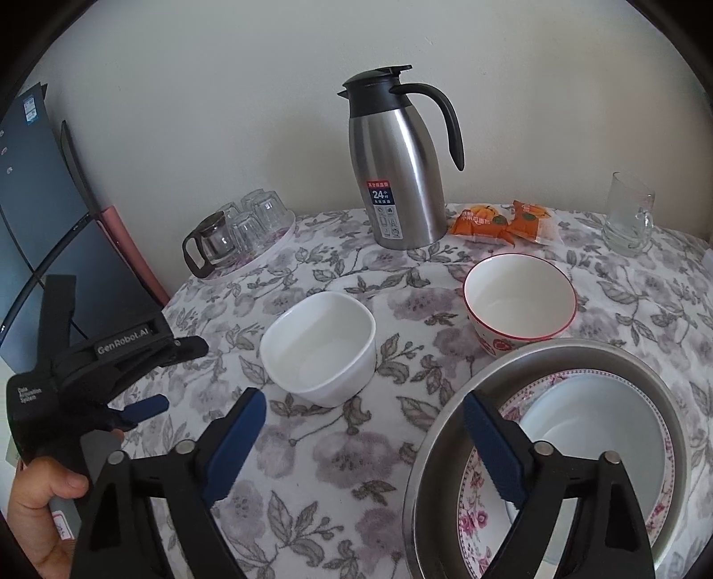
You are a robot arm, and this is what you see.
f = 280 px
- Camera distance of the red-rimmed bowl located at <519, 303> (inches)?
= 10.8
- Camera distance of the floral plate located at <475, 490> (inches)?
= 5.5
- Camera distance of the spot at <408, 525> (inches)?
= 5.0
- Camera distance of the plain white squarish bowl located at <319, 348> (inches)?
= 12.5
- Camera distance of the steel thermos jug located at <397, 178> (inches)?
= 13.3
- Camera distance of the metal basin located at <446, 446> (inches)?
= 6.3
